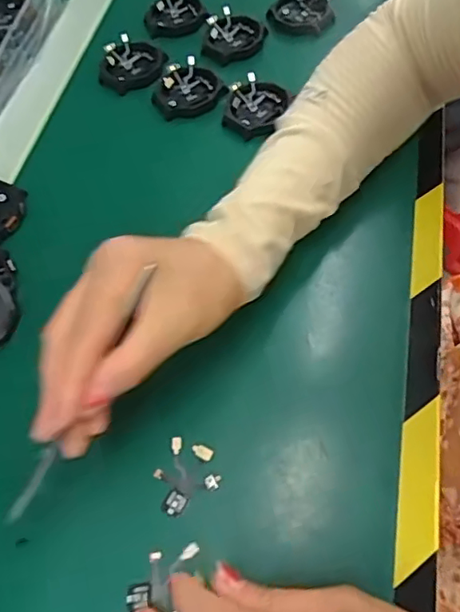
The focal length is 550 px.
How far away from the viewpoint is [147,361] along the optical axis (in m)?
0.264

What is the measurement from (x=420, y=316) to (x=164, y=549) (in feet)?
0.606

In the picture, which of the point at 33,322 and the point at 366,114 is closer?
the point at 366,114

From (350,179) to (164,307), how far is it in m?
0.154

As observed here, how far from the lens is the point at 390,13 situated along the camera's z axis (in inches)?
13.13

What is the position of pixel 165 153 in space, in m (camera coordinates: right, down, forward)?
(-0.049, -0.117, 0.423)

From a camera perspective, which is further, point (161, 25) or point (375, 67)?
point (161, 25)

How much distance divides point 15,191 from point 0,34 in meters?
0.156

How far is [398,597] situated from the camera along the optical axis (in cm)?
25.0

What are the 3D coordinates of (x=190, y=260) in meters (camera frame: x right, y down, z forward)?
(-0.019, -0.023, 0.273)

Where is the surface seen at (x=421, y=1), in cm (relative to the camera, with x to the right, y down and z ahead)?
(11.4, -18.2, 31.5)

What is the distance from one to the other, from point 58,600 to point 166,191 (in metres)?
0.285

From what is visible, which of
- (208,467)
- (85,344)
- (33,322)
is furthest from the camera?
(33,322)

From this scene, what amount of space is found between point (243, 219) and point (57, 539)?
183mm

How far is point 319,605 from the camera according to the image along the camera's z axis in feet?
0.725

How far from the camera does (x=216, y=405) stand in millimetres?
304

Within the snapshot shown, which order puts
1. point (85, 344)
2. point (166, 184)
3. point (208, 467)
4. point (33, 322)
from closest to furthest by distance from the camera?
point (85, 344) < point (208, 467) < point (33, 322) < point (166, 184)

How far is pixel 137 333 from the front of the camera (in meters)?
0.261

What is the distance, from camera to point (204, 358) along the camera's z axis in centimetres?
31.2

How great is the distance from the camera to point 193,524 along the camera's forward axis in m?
0.277

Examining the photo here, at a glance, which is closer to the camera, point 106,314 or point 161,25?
point 106,314

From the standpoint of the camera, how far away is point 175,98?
429 mm

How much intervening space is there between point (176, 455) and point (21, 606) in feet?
0.309
